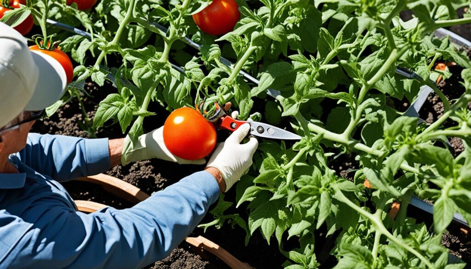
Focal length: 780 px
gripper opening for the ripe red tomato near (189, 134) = 0.1 m
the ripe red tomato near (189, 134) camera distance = 1.4 m
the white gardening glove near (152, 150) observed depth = 1.5 m
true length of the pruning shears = 0.2 m
